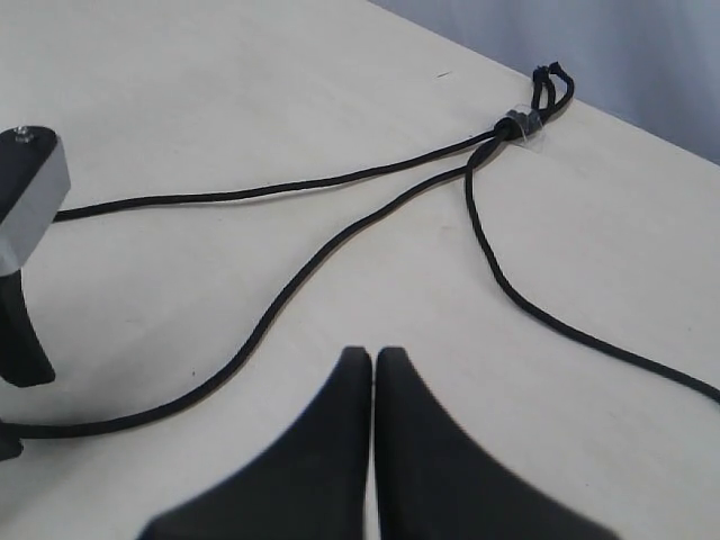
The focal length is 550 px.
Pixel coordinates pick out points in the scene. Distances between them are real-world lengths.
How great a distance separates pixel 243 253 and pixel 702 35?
0.709 meters

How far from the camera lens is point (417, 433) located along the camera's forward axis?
3.20 inches

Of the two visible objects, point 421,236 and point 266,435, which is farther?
point 421,236

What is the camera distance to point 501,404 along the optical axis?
0.346 metres

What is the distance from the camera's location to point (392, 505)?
7.6 centimetres

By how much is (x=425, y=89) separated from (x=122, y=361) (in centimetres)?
40.2

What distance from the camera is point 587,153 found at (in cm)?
53.4

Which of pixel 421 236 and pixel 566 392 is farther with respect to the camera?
pixel 421 236

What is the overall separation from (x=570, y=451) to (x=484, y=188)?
0.762 ft

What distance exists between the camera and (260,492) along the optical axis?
63 millimetres

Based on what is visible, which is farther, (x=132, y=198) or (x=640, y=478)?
(x=132, y=198)

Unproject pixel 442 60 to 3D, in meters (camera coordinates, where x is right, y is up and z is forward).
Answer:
(0.095, 0.213, 0.629)

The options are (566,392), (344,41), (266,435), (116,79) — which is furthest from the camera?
(344,41)

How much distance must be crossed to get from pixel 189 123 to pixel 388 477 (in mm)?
477

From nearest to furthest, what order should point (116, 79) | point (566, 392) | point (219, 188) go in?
1. point (566, 392)
2. point (219, 188)
3. point (116, 79)

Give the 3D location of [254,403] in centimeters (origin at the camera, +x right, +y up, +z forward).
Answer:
(-6.2, -9.2, 33.2)

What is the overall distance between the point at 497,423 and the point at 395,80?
15.13 inches

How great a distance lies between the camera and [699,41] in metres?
0.759

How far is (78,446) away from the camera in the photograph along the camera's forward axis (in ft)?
1.007

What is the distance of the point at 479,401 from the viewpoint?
1.136 ft

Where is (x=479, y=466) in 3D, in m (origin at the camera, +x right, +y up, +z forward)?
(0.016, -0.028, 0.073)

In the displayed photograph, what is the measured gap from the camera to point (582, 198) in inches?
19.21

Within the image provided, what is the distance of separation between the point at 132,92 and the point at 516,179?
14.53 inches
